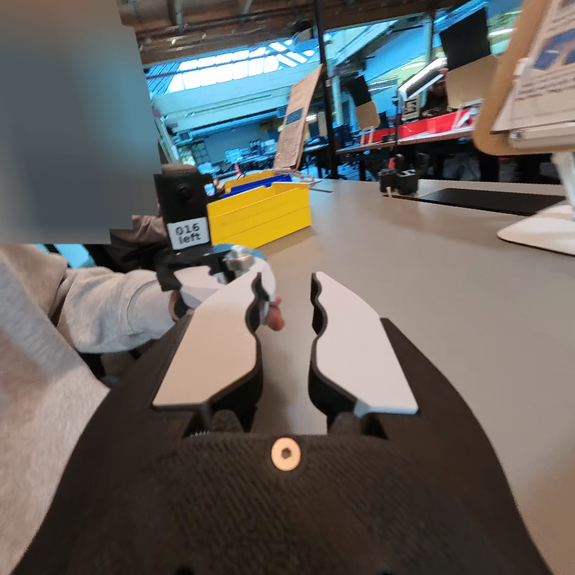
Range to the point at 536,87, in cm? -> approx. 27.9 centimeters
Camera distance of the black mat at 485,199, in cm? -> approx. 51.3 centimeters
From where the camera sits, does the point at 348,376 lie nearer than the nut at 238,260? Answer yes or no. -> yes
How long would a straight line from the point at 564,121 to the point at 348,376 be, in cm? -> approx. 38.9 centimeters
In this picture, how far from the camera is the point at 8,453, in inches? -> approx. 7.2 inches
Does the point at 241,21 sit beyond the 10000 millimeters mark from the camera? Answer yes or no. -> no
